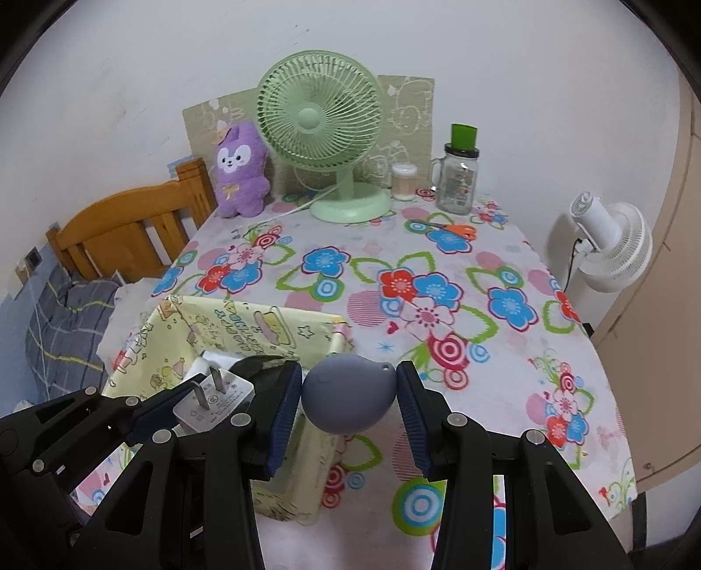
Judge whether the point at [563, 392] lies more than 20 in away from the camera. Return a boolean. False
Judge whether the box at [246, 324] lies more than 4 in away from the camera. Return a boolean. True
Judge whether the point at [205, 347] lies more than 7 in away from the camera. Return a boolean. True
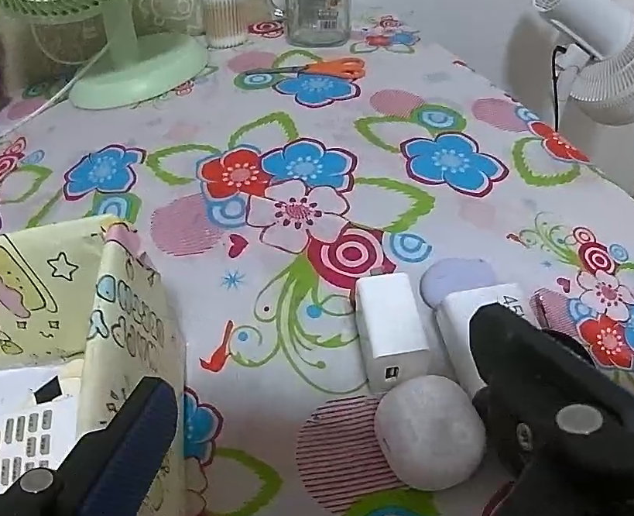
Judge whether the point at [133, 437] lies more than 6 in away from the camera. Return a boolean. False
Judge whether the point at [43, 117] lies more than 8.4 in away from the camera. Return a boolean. True
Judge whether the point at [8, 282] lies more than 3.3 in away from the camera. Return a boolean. True
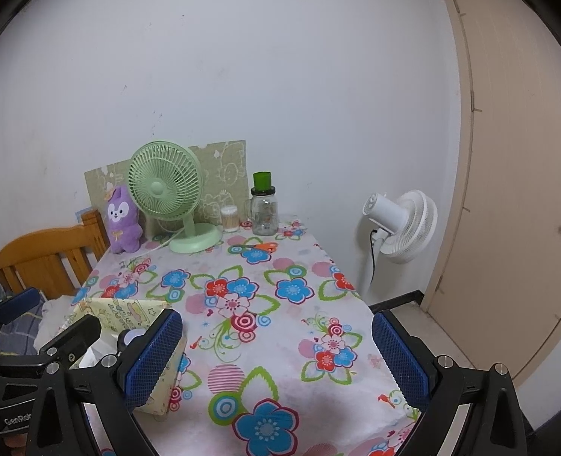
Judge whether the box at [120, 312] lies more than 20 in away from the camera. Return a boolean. False
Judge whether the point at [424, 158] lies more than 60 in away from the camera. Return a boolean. False
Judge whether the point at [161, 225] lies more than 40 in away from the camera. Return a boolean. False
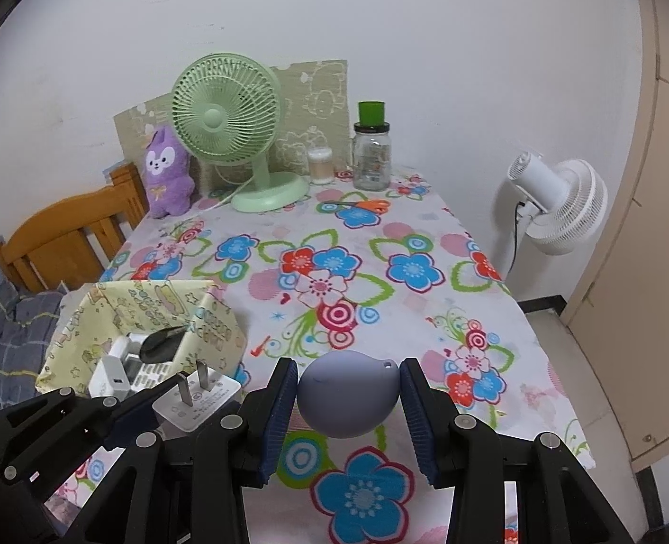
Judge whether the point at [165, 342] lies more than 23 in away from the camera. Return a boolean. False
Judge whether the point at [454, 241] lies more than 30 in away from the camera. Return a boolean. False
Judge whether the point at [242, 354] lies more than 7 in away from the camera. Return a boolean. True
